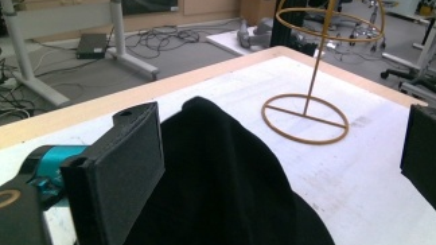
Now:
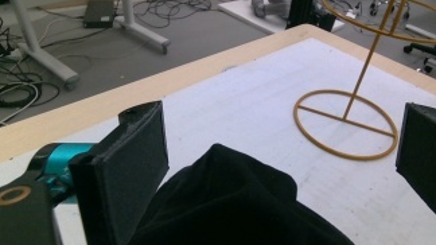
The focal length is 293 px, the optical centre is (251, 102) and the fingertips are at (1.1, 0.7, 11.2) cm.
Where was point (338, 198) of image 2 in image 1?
[293, 170]
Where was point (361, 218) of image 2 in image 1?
[311, 183]
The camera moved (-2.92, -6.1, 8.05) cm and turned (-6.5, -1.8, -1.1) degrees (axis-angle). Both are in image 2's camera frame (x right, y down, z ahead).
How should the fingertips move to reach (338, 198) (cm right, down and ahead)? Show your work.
Match in image 1: (293, 170)
Lens distortion: small
Corrected for the turn = (293, 170) rotated by (6.5, 1.8, 1.1) degrees = (301, 137)
Shift in y = 137 - 198 = -61 px
Pixels from centre = 137 - 102 = 35 px
Depth = (focal length * move down - pixels from centre * move ahead) / shift = (293 * (-6.1) - 35 * 8.05) / (-61) = (-1787.3 - 281.75) / (-61) = -2069.05 / (-61) = 33.9 cm
Right of the camera = (x - centre x) * depth / focal length = (338 - 251) * 33.9 / 293 = 10.1 cm
Down from the camera = (y - centre y) * depth / focal length = (198 - 102) * 33.9 / 293 = 11.1 cm
Offset = (right, down, depth) - fingertips = (10.1, 11.1, 33.9) - (1.1, 0.7, 11.2) = (9.0, 10.4, 22.7) cm
If I closed now, would that point be between the fingertips? no
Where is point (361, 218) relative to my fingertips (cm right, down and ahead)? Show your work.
Match in image 1: (311, 183)
Lens distortion: small
Corrected for the turn = (311, 183) rotated by (6.5, 1.8, 1.1) degrees = (318, 150)
Shift in y = 150 - 218 = -68 px
Pixels from centre = 150 - 102 = 48 px
Depth = (focal length * move down - pixels from centre * move ahead) / shift = (293 * (-6.1) - 48 * 8.05) / (-68) = (-1787.3 - 386.4) / (-68) = -2173.7 / (-68) = 32.0 cm
Right of the camera ~ 12.1 cm
Down from the camera ~ 12.9 cm
Offset = (right, down, depth) - fingertips = (12.1, 12.9, 32.0) - (1.1, 0.7, 11.2) = (11.0, 12.2, 20.8) cm
If I closed now, would that point be between the fingertips? no
